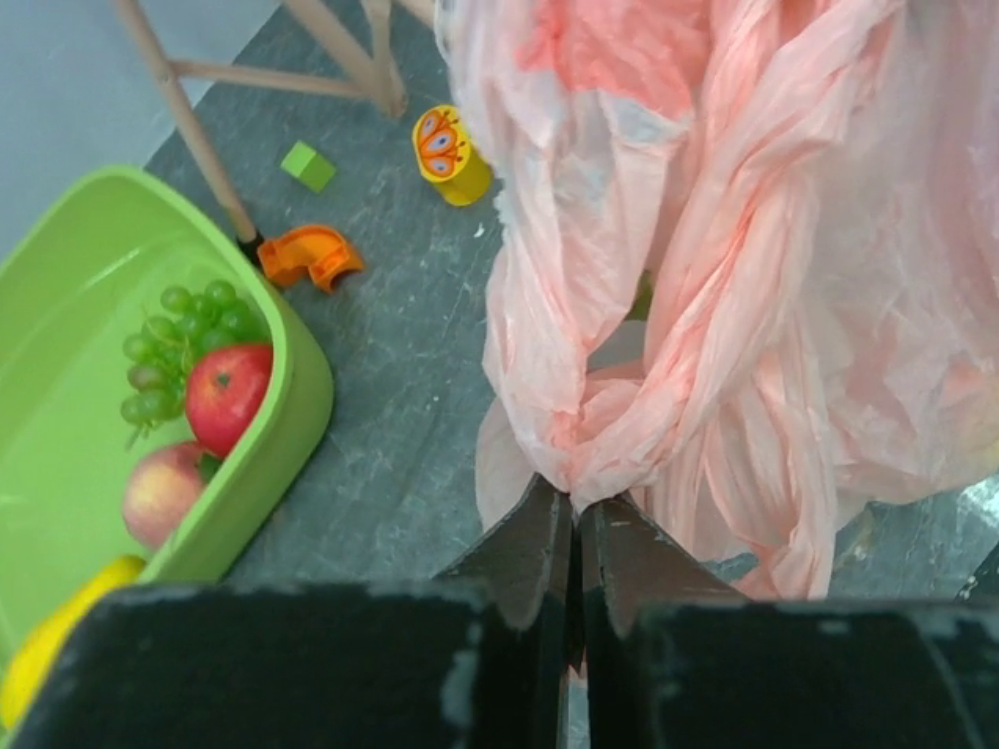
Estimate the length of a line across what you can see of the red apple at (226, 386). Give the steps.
Actual size ≈ 6.2 cm
Opposite edges: (199, 441), (248, 344)
Size in pixels = sqrt((248 - 199)^2 + (441 - 344)^2) = 109 px
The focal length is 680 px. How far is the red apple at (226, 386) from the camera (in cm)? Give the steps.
Distance = focal length * actual size / size in pixels = 680 * 6.2 / 109 = 38.7 cm
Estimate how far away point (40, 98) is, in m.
0.54
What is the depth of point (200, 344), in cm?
42.2
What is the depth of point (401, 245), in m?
0.48
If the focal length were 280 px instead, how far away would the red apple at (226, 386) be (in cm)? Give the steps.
Distance = focal length * actual size / size in pixels = 280 * 6.2 / 109 = 15.9 cm
